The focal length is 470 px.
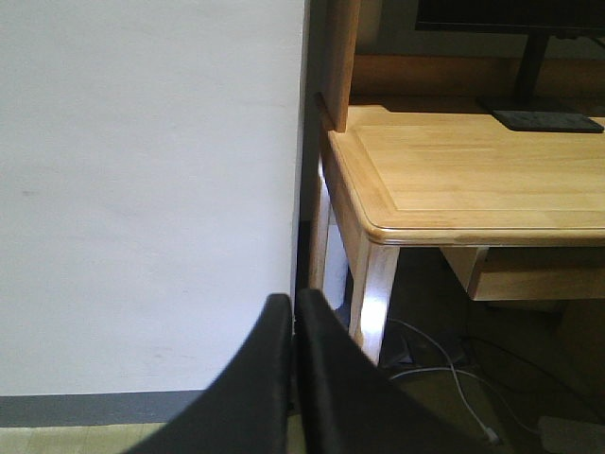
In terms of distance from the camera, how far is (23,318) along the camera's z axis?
93.0 cm

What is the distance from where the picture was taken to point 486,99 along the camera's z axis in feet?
3.13

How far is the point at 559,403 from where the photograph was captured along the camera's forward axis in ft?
4.06

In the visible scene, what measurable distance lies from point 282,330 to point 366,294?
0.52m

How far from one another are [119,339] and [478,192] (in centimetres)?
76.3

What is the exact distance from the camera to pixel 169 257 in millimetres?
882

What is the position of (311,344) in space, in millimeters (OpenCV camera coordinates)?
(4, 27, 92)

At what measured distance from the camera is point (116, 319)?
0.95m

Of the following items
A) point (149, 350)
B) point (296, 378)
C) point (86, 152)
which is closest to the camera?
point (296, 378)

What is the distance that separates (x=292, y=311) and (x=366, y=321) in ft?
1.79

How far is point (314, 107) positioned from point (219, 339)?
0.53 metres

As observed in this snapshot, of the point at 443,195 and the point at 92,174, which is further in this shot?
the point at 92,174

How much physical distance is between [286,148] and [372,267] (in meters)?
0.29

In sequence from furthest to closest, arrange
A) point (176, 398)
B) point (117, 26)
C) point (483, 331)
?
point (483, 331), point (176, 398), point (117, 26)

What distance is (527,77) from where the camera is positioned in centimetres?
92.0

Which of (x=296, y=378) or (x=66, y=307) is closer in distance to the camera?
(x=296, y=378)

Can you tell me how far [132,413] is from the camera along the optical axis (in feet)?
3.59

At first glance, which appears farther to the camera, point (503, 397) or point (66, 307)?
point (503, 397)

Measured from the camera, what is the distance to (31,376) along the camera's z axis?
101.6 cm

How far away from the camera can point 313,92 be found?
3.098 ft

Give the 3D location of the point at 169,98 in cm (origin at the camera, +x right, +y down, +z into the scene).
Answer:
(-19.1, -16.9, 73.0)

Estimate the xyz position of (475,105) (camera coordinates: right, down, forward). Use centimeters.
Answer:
(36.6, -20.4, 94.1)

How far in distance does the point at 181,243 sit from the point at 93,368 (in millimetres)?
388
